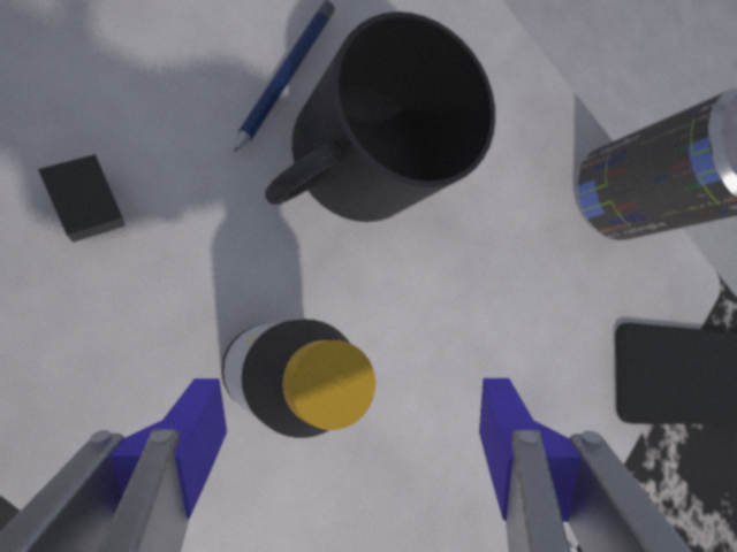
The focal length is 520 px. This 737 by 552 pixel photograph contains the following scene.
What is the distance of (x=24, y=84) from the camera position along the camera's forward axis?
26.4 centimetres

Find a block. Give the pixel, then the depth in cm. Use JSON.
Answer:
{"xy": [82, 198], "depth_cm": 25.0}

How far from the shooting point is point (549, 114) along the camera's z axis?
392 millimetres

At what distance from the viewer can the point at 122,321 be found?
10.57 inches

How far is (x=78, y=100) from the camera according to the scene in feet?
0.895

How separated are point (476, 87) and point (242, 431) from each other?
224 mm

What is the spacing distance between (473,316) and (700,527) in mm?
254

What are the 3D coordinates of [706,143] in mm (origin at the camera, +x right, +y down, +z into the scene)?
(191, -75, 296)

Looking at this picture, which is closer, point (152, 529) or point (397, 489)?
point (152, 529)

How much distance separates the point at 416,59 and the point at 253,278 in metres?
0.154

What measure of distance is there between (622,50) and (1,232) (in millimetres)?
1583

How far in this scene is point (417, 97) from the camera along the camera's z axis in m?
0.322

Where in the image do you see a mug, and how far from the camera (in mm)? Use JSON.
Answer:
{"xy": [394, 116], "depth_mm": 337}

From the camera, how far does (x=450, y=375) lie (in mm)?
335

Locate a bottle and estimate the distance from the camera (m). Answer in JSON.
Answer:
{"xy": [298, 377], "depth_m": 0.173}

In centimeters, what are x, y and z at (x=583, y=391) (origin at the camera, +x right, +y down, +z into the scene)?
(15.3, 8.3, 37.3)

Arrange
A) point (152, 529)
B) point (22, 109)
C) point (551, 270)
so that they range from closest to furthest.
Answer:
1. point (152, 529)
2. point (22, 109)
3. point (551, 270)

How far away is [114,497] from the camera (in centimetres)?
12.7

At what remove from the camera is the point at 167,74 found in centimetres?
29.1

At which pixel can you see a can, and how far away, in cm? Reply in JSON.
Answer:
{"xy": [665, 174], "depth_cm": 32.2}

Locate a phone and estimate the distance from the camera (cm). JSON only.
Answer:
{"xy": [675, 375], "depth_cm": 39.7}

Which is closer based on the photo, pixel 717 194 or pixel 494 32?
pixel 717 194

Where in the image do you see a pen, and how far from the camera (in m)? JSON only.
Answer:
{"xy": [285, 75], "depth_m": 0.307}
